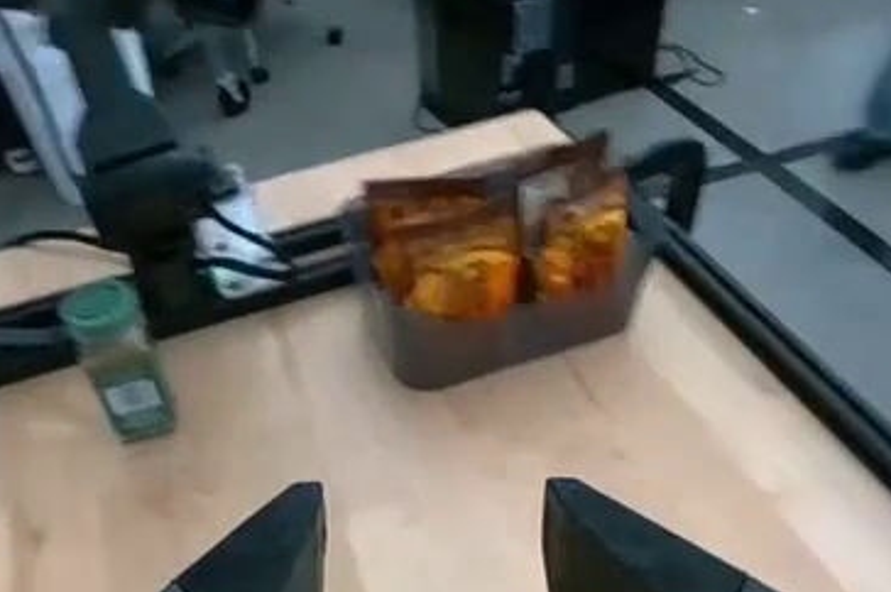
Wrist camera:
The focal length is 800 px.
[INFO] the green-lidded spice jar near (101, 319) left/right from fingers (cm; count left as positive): 16.2
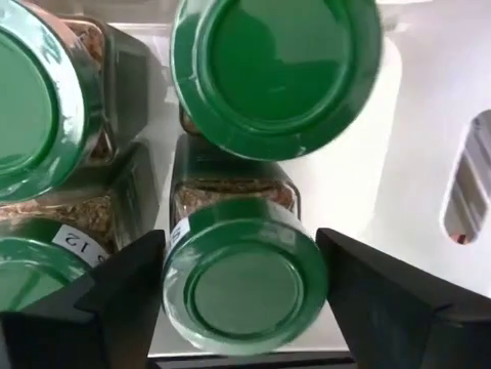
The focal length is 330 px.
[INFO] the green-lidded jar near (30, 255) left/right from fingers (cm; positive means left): 5.6
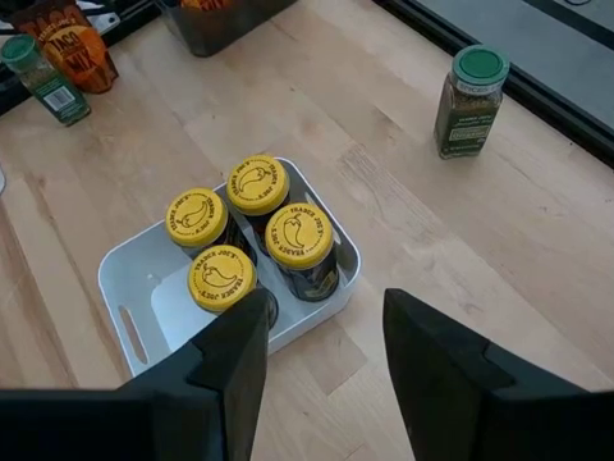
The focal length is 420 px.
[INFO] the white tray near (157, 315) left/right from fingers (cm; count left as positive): 13.8
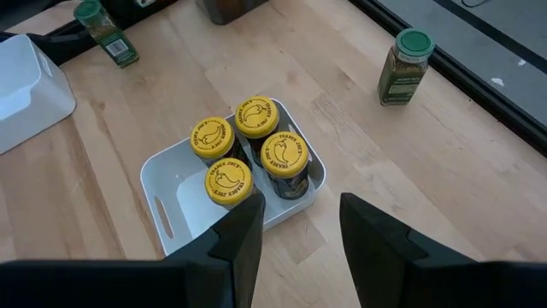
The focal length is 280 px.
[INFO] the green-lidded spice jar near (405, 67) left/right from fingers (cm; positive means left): -15.1
